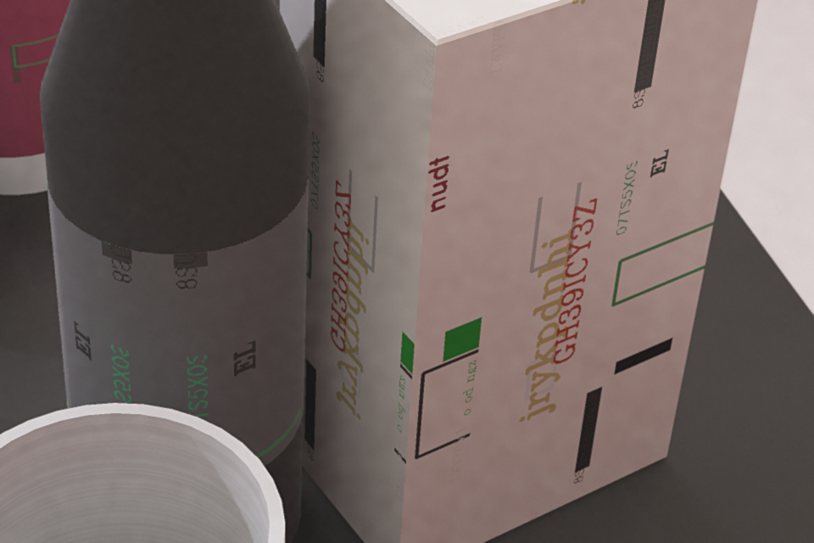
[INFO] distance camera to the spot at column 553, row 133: 16.8 inches
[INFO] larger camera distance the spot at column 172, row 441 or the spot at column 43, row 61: The spot at column 43, row 61
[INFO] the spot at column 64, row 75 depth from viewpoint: 16.0 inches
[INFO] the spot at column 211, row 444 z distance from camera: 15.6 inches
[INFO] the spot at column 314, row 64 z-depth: 17.3 inches
